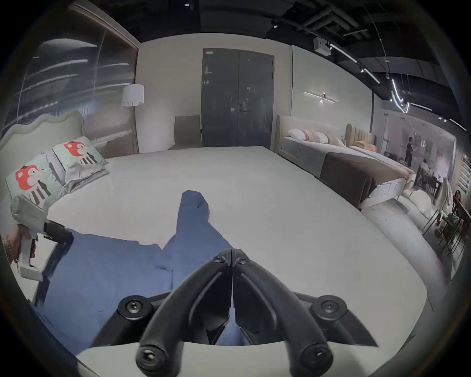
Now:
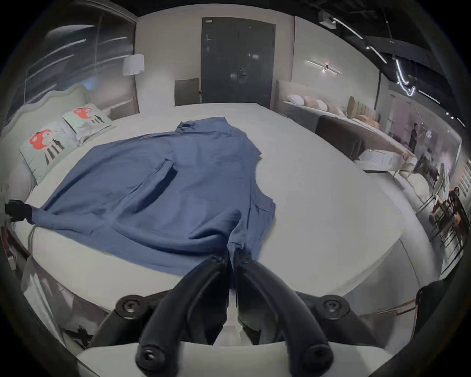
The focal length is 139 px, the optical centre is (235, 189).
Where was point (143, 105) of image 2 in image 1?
[142, 140]
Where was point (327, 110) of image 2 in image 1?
[328, 142]
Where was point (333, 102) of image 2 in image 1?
[332, 132]
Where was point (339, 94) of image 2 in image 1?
[337, 123]
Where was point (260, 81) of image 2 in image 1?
[261, 117]
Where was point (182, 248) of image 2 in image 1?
out of view
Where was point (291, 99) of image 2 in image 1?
[292, 135]
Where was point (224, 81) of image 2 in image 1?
[225, 116]
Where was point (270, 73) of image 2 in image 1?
[270, 107]
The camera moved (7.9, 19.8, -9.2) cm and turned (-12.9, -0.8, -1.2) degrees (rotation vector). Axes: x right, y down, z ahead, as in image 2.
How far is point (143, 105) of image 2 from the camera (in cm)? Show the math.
Match in image 1: (142, 140)
Lens distortion: too large to triangulate
Estimated depth: about 206.6 cm
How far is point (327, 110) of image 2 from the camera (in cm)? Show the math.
Match in image 1: (328, 142)
Lens distortion: too large to triangulate
Estimated depth: about 217.6 cm
